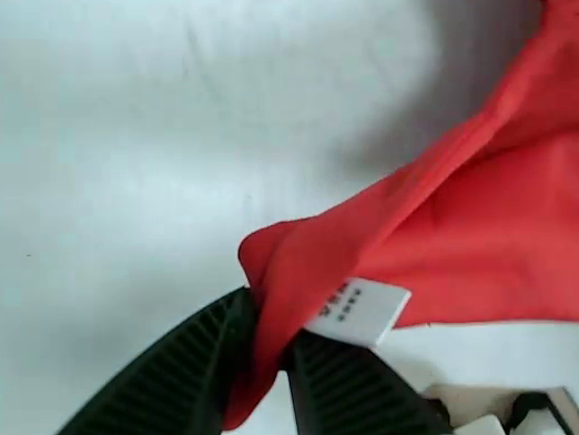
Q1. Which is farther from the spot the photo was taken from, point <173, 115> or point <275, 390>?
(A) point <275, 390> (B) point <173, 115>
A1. A

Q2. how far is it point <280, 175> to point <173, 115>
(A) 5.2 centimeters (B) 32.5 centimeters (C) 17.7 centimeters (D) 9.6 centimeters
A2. A

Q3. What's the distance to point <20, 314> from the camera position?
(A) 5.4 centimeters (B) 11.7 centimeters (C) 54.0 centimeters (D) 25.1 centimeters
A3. D

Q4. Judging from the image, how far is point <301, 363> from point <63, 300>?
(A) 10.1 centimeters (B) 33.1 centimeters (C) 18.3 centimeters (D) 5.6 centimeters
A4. C

